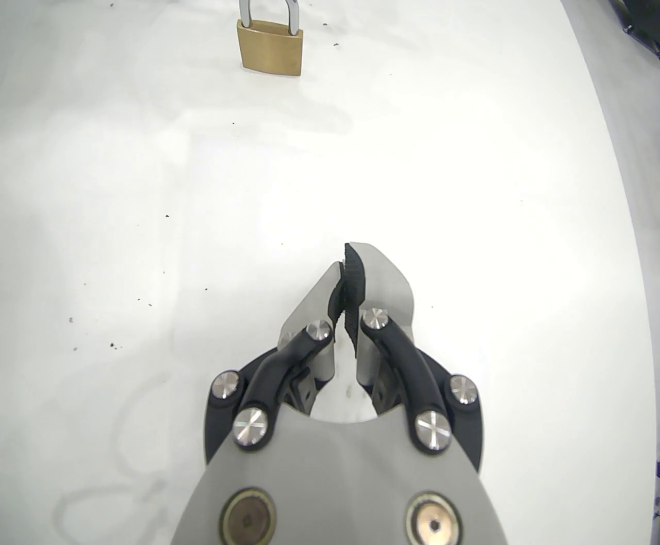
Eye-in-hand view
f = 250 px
### checking depth order, point x=408, y=44 or the padlock seen at x=270, y=48 nearer the camera?
padlock seen at x=270, y=48

### Point x=303, y=163 is how far from the camera in centimeters? A rough figure will do. Digits only.
18

### Camera distance of point x=610, y=183 in centimeters? A rough figure will do. Digits only.
26

### Depth reading at point x=504, y=413 in centimeters? A rough figure will do. Digits only.
18

### What's the camera's distance to point x=246, y=154 in centimeters? A rough figure will do. Digits only.
17

### Which lies at a shorter distance from the camera: point x=595, y=384 or point x=89, y=170?
point x=89, y=170

